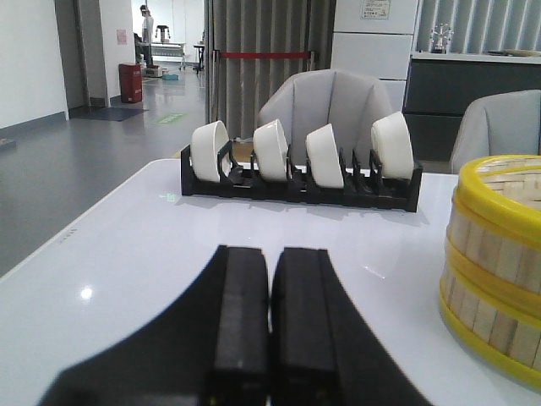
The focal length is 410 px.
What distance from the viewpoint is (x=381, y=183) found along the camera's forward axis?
2.358 ft

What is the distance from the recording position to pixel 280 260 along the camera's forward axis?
10.9 cm

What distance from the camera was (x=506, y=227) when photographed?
1.111ft

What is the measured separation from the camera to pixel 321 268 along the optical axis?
103 mm

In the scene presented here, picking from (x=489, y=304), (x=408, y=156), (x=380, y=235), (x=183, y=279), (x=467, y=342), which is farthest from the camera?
(x=408, y=156)

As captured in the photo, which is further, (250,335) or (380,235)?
(380,235)

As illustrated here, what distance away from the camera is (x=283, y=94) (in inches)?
60.98

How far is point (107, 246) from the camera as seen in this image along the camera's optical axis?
1.789 ft

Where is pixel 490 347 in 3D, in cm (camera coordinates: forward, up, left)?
(36.6, -14.2, -19.2)

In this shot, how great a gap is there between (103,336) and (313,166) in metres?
0.418

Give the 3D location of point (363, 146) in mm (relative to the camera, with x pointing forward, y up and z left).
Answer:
(1473, 133, -330)

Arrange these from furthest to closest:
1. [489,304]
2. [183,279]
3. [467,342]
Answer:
[183,279], [467,342], [489,304]

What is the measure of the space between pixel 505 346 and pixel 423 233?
275mm

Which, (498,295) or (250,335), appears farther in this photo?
(498,295)

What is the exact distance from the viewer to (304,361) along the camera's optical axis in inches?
2.94

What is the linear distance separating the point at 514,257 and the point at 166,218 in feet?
1.522

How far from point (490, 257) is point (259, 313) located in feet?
1.096

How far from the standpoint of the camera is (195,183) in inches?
28.40

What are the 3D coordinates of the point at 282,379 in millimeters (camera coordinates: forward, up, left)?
(74, -34, -2)

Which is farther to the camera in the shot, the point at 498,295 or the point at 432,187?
the point at 432,187

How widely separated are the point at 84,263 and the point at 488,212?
442 mm

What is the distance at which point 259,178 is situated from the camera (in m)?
0.734

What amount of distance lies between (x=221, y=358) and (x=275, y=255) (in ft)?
1.543
